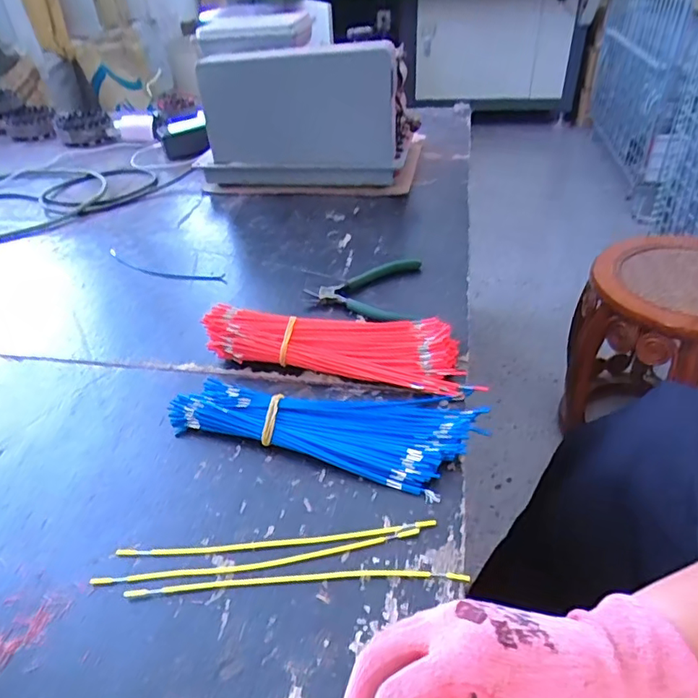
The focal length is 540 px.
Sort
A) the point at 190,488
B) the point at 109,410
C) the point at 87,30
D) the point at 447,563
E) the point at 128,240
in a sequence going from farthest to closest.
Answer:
1. the point at 87,30
2. the point at 128,240
3. the point at 109,410
4. the point at 190,488
5. the point at 447,563

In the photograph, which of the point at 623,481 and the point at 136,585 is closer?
the point at 136,585

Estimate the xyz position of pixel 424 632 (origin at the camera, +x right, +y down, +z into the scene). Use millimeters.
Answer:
(34, 126, 240)

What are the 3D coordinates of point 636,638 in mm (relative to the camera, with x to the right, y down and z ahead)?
(129, 130, 243)

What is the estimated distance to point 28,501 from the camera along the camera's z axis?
436mm

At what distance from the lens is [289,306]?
640 millimetres

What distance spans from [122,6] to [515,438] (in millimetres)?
2317

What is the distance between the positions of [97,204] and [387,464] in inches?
28.95

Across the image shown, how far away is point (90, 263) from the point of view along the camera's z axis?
73.9 cm

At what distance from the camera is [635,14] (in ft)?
5.602

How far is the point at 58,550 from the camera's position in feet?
1.307

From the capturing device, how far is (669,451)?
1.372ft

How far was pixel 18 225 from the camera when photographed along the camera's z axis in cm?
84.6

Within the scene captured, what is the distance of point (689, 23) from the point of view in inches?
55.61

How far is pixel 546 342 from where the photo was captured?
134.3 centimetres

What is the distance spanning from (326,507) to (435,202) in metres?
0.548

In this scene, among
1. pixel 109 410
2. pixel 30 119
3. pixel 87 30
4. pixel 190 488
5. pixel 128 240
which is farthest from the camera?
pixel 87 30

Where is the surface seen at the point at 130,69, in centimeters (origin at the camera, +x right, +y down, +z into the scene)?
(-84.2, -107.6, 208.2)

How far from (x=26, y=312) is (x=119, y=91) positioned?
1.654m

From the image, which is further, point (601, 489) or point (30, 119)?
point (30, 119)

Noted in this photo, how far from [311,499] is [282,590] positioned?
0.073 m

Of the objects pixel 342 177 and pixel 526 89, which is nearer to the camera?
pixel 342 177

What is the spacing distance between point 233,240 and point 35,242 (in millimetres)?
303
